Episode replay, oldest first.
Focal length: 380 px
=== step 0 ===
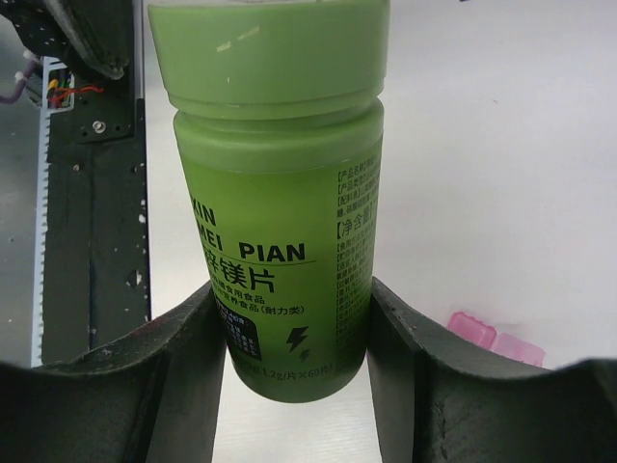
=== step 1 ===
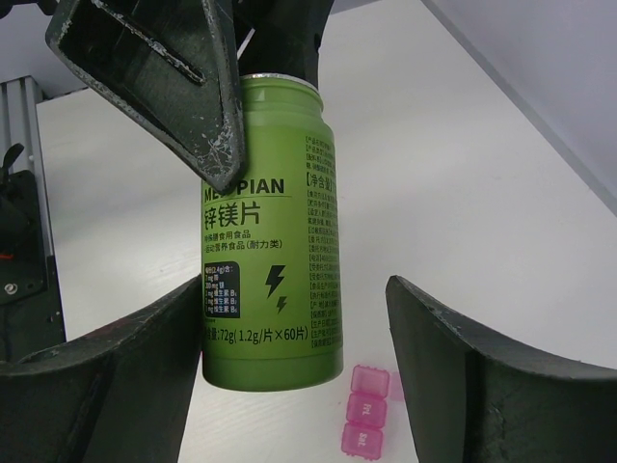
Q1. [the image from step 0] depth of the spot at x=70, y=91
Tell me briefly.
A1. Approximately 44.5 cm.

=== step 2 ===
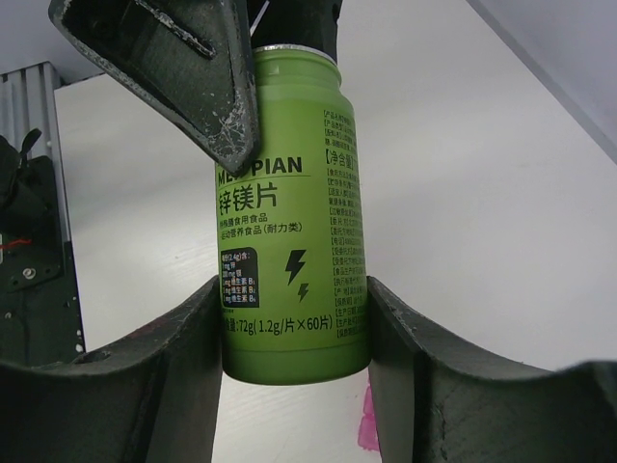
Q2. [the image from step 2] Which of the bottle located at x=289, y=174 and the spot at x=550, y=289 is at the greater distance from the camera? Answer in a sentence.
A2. My answer is the spot at x=550, y=289.

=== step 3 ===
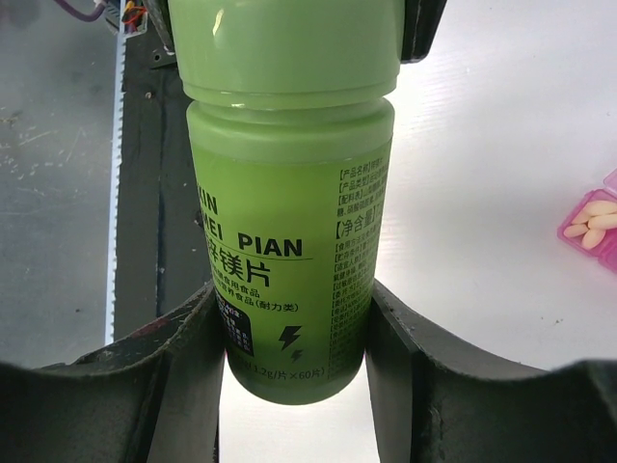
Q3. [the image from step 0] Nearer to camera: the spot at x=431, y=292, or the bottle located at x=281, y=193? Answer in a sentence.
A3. The bottle located at x=281, y=193 is closer to the camera.

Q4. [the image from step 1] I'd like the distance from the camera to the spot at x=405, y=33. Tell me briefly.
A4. 66.7 cm or so.

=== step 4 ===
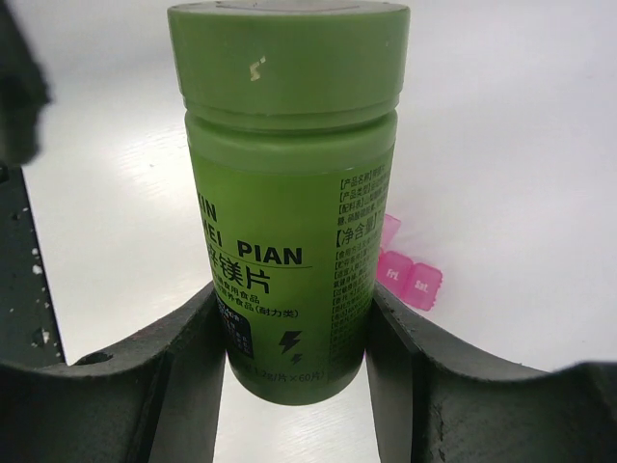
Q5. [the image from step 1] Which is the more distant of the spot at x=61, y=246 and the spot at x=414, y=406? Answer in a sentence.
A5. That would be the spot at x=61, y=246.

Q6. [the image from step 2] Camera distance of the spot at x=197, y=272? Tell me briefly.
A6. 46.5 cm, roughly.

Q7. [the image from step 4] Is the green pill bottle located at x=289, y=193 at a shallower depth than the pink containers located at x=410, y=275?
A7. Yep.

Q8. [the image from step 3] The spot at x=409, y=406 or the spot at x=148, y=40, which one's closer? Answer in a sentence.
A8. Pretty sure it's the spot at x=409, y=406.

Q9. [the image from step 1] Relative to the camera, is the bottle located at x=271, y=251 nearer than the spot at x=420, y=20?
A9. Yep.

